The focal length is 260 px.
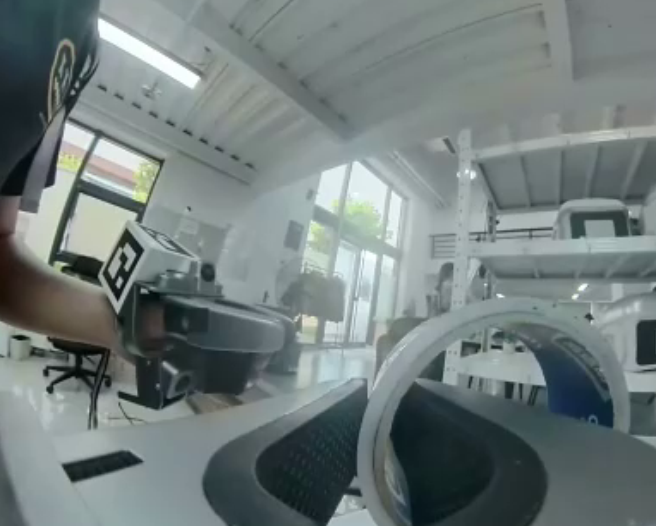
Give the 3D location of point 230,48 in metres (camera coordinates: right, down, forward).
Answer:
(-0.787, -1.512, 1.569)

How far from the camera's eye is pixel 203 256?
3006mm

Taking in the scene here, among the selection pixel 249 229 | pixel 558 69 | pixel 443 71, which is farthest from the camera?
pixel 249 229

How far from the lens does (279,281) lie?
4093 mm

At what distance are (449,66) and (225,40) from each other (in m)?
1.638

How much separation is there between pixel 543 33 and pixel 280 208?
3851 millimetres

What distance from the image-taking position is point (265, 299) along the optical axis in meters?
3.913

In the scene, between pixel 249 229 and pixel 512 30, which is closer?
pixel 512 30

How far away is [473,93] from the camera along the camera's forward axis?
59.88 inches

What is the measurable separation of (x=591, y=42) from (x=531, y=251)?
1639 millimetres

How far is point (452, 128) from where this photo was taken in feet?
5.649

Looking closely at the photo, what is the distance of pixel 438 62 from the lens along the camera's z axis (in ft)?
4.743

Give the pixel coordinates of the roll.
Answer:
[586,382]

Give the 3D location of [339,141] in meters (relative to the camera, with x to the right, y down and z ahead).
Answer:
(0.075, -1.192, 2.429)

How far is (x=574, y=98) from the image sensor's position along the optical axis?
3.399ft

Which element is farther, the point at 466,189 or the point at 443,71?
the point at 443,71

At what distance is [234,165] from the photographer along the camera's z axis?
3.519 meters

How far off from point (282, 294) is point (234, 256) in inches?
40.28
